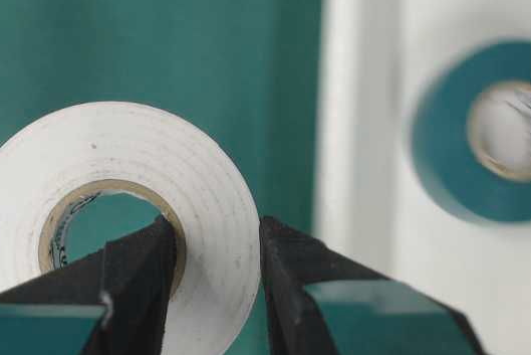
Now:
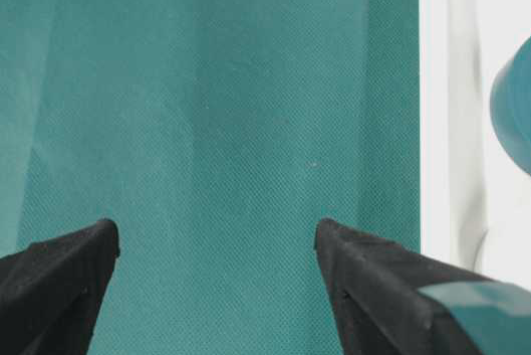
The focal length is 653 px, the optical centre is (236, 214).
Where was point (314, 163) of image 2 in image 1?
hidden
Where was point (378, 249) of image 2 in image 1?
on the gripper
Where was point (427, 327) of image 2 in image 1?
on the gripper
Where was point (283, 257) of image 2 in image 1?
hidden
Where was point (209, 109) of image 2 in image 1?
hidden
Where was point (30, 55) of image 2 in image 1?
out of view
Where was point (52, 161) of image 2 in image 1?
out of view
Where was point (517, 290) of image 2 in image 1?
on the gripper
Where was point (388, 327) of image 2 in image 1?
on the gripper
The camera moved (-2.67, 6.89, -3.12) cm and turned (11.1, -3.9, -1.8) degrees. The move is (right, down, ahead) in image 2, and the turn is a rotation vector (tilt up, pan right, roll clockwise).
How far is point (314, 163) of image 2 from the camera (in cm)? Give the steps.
Same point in image 1: hidden, so can't triangulate
Depth ≈ 28.0 cm
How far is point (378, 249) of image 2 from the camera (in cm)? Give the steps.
Same point in image 1: it moves with the camera, so can't triangulate
Depth ≈ 12.3 cm
